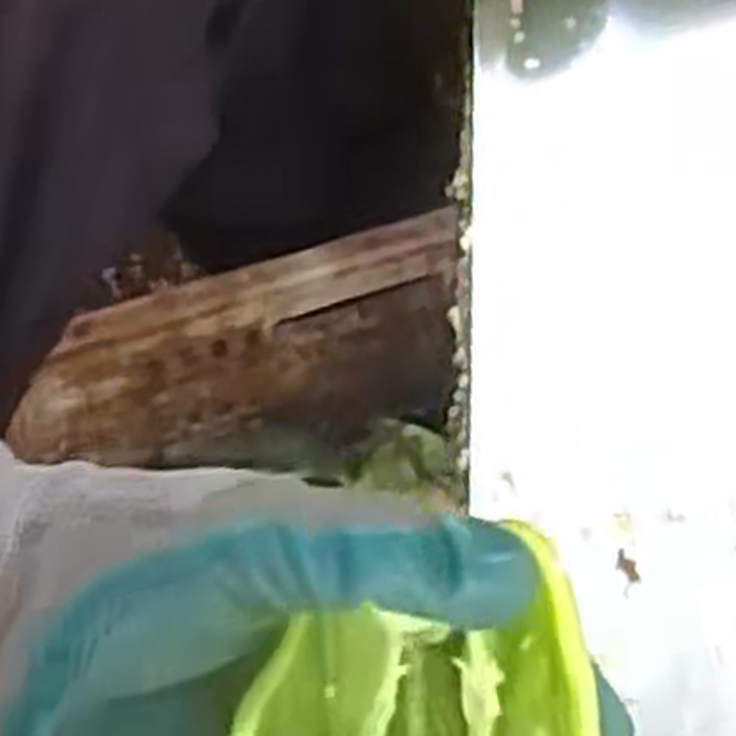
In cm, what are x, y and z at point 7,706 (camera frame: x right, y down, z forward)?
(-8.5, 8.0, 32.8)

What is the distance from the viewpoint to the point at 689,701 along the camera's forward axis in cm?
41.9

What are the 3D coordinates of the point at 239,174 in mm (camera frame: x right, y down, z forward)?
(-58, -88, 612)

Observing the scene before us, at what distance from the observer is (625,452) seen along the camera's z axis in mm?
451

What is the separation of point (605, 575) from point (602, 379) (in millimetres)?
69

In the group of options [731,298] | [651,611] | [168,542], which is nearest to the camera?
[168,542]

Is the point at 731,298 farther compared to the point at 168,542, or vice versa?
the point at 731,298

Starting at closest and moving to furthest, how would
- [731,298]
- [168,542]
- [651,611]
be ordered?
[168,542] → [651,611] → [731,298]

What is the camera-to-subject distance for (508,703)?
337 mm

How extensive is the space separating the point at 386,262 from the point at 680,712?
0.871ft

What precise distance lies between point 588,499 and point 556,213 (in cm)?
11.0

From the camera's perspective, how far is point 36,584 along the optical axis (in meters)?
0.324

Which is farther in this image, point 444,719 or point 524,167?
point 524,167

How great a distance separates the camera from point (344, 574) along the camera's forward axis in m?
0.323

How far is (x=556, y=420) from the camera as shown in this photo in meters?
0.453

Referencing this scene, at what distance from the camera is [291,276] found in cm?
60.3

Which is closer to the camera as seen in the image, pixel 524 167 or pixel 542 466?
pixel 542 466

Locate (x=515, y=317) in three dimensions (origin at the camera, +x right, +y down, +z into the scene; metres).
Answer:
(0.051, -0.018, 0.469)

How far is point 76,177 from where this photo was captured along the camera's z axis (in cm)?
44.5

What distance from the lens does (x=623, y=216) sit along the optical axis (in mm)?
494

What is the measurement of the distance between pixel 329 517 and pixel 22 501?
0.079m

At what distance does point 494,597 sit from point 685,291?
19.9 centimetres

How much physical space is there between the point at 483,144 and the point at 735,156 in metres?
0.098
